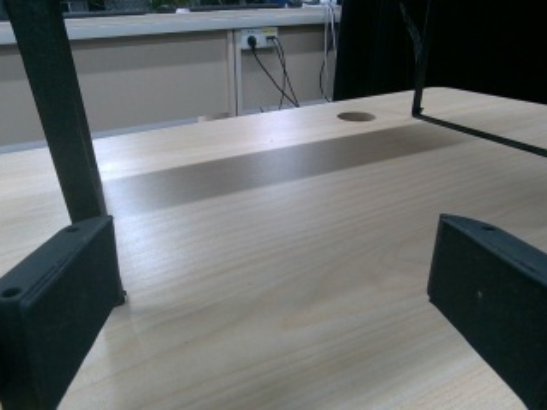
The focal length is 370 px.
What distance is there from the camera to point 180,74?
1.275 meters

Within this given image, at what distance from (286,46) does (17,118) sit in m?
0.965

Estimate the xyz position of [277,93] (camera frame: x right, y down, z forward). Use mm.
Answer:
(15, -446, 1488)

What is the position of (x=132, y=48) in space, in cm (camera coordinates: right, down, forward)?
(-45.7, -50.7, 116.8)

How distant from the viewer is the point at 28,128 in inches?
44.29

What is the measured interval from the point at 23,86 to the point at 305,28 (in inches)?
39.30

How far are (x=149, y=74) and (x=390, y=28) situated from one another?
784 mm

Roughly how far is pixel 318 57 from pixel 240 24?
377 mm

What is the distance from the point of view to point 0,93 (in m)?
1.050

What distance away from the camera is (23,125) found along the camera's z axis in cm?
111.2

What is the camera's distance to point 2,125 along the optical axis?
108.5 centimetres

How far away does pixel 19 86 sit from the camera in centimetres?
106.5

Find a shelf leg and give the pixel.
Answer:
(57,110)

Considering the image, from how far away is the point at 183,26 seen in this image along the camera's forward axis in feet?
3.916

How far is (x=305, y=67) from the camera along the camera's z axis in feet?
4.912
